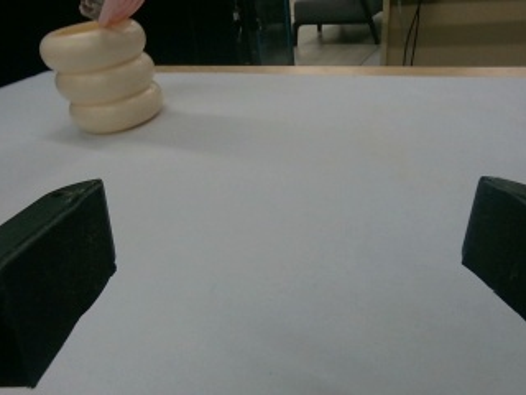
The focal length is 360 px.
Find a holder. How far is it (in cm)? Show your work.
Position in the image: (104, 74)
Endpoints: (57, 89), (152, 62)
Apparent size = sqrt((152 - 57)^2 + (89 - 62)^2) = 99 px
Physical size: about 9.9 cm
Distance from the camera = focal length * physical size / apparent size = 360 * 9.9 / 99 = 36.0 cm
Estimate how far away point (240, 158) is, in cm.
29.7
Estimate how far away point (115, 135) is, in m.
0.38
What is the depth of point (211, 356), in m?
0.15
